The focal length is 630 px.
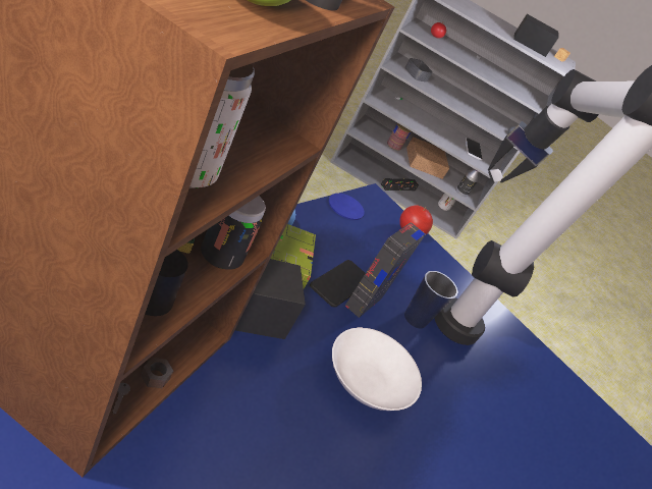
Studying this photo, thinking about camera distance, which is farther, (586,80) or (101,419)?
(586,80)

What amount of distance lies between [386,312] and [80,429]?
684mm

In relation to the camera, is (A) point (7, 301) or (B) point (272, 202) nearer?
(A) point (7, 301)

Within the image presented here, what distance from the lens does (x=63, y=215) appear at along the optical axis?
1.979ft

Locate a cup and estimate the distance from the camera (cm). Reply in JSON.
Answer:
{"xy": [429, 300], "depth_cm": 123.7}

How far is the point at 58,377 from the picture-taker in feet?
2.397

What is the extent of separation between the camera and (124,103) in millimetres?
509

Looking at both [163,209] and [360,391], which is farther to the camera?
[360,391]

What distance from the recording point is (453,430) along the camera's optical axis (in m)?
1.128

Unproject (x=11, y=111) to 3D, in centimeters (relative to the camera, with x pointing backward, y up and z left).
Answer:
(-57.5, 12.1, 28.7)

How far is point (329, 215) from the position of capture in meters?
1.460

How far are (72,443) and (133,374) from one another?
0.164 meters

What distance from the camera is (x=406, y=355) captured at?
1162 mm

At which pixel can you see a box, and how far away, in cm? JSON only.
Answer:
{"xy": [274, 302], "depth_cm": 105.1}

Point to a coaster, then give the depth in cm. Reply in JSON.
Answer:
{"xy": [346, 206], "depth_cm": 151.1}

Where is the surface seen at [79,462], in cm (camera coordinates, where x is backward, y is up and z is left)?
(-79.2, -27.3, 30.9)

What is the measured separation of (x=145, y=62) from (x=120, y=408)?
0.566 meters

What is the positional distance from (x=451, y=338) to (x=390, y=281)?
0.185 meters

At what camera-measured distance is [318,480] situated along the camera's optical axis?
943 millimetres

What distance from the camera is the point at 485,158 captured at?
9.264ft
